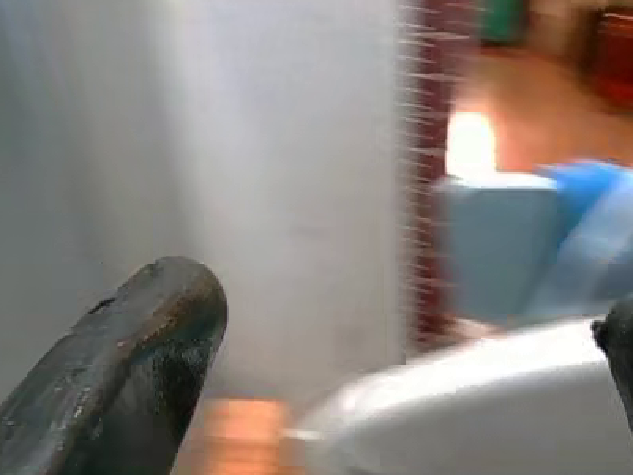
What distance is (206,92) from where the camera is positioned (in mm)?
885

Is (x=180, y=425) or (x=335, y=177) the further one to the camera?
(x=335, y=177)

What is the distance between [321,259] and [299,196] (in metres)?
0.105

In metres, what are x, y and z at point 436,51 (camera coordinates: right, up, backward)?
(0.159, 0.246, -0.855)

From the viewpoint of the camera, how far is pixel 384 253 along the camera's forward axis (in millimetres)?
952

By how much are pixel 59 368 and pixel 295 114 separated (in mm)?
839

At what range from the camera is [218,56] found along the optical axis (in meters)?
0.874

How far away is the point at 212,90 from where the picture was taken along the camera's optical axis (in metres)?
0.884

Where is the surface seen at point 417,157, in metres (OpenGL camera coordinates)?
(0.141, 0.111, -0.895)

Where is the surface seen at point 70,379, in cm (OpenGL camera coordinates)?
(-2.5, -1.5, -6.6)

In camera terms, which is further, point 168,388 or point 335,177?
point 335,177

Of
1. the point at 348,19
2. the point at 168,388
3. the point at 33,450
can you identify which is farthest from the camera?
the point at 348,19

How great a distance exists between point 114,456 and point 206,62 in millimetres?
858

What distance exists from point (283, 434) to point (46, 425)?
94.7cm

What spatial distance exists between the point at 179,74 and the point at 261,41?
0.387ft

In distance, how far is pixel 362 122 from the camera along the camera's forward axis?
0.885 meters

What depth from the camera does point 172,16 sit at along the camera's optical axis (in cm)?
86.6

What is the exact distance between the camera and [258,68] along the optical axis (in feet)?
2.869

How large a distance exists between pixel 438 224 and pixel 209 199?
1.095 ft

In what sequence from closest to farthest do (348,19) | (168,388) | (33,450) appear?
(33,450) → (168,388) → (348,19)

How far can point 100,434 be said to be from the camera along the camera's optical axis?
6.4cm

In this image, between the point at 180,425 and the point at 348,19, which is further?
the point at 348,19

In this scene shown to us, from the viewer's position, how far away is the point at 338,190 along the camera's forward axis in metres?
0.918
